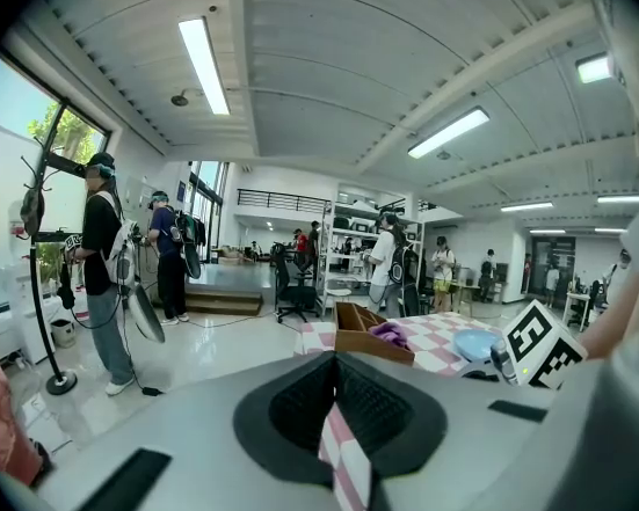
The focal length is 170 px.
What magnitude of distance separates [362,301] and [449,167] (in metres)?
3.093

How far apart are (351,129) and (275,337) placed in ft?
9.988

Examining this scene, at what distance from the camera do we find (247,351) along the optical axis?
1.613m

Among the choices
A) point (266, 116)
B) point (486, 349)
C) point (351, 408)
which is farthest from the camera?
point (266, 116)

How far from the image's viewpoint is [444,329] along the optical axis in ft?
1.783

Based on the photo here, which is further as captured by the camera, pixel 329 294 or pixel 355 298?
pixel 355 298

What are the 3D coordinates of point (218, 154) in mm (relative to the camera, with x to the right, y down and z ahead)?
(-1833, -1830, 2743)

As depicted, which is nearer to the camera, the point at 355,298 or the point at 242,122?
the point at 242,122

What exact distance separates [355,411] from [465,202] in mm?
5621

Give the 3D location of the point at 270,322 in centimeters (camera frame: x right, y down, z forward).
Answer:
(-70.8, 95.7, 237.4)

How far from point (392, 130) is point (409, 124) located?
0.388 m

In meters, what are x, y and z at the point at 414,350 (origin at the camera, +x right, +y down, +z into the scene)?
(0.267, 0.270, 0.413)

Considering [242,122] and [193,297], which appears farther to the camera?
[193,297]

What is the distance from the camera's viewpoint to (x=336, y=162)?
324.7 cm

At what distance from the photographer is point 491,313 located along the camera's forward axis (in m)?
2.871

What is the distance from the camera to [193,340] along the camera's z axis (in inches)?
64.22

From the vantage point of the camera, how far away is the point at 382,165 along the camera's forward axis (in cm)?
315.6

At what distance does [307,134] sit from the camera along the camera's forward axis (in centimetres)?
251.3

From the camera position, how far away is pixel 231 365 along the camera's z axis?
135.7cm

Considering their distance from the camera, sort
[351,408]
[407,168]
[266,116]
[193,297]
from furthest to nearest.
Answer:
[407,168]
[193,297]
[266,116]
[351,408]

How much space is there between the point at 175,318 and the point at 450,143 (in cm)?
470.7

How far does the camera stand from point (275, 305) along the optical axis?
9.495ft

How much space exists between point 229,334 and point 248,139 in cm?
305.0
